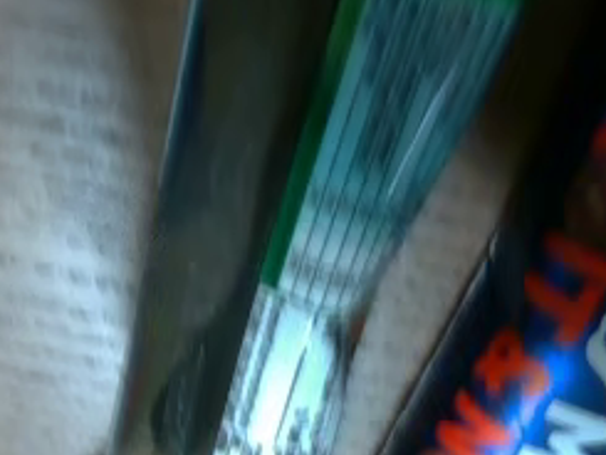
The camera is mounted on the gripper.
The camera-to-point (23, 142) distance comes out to 0.101 metres.
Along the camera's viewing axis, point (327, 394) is 0.090 metres out.
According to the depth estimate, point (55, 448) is 0.125 metres from the camera.
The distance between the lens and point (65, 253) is 0.108 metres.
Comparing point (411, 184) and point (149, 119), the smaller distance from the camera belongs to point (411, 184).
